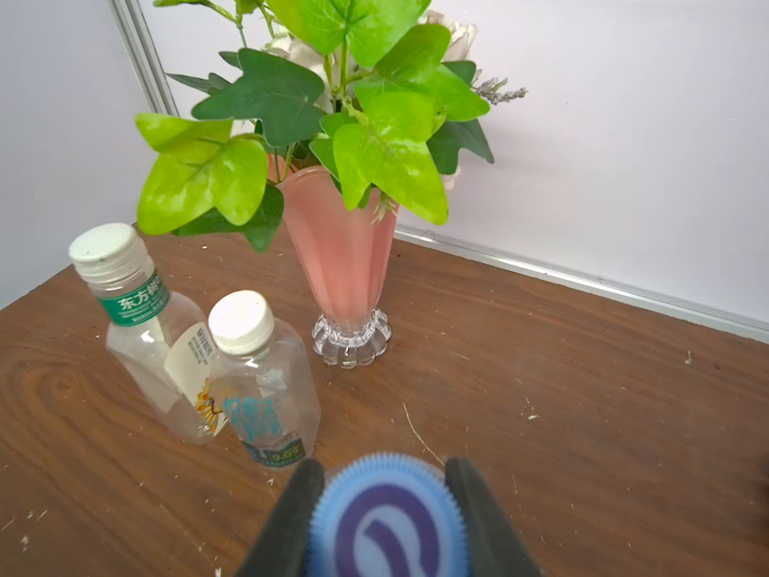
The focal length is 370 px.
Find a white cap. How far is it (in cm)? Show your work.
Location: (239, 319)
Edges: (227, 295), (254, 349)
Apparent size = sqrt((254 - 227)^2 + (349 - 295)^2) = 60 px
Real size ≈ 4.3 cm
Depth = focal length * real size / apparent size = 370 * 4.3 / 60 = 26.5 cm
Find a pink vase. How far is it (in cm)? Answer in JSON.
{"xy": [341, 239], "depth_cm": 29.2}
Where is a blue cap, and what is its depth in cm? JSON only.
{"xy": [389, 539], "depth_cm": 7.5}
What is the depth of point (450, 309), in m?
0.490
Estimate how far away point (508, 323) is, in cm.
47.0
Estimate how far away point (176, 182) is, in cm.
15.1
